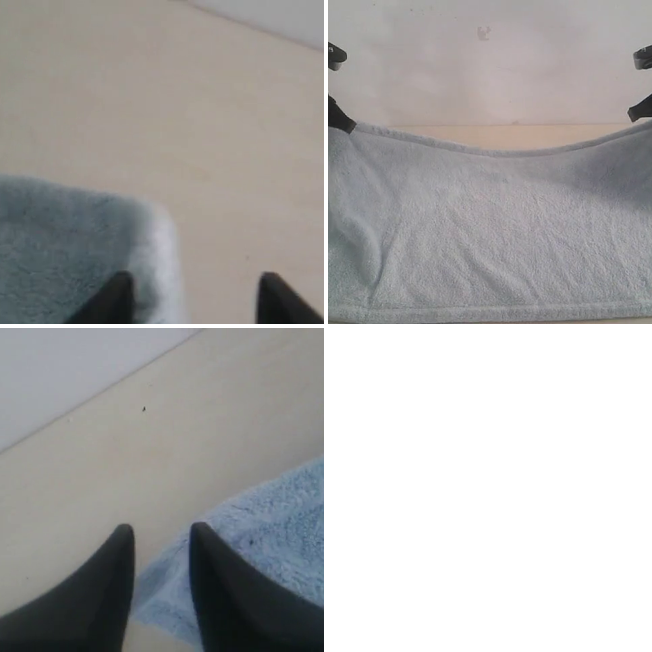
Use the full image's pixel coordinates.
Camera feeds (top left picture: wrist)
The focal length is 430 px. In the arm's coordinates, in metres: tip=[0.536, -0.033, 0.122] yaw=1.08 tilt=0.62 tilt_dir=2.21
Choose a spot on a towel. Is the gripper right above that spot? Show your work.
Towel: at (20, 251)
Going straight down, the gripper lands at: (129, 287)
Error right in the image: about -0.056 m
Error up in the image: about 0.018 m
Image right, in the arm's axes = (cos(yaw), sin(yaw)) = (cos(1.08), sin(1.08)) = (0.471, 0.882)
Image up, in the arm's axes = (-sin(yaw), cos(yaw)) = (-0.882, 0.471)
Move = error right * image right + error up * image up = -0.056 * (0.471, 0.882) + 0.018 * (-0.882, 0.471) = (-0.042, -0.041) m
New position = tip + move = (0.536, -0.033) + (-0.042, -0.041) = (0.494, -0.074) m
Length of the move = sqrt((-0.042)^2 + (-0.041)^2) = 0.059 m
Lined up (within 0.02 m)? 0.059 >= 0.02, so no
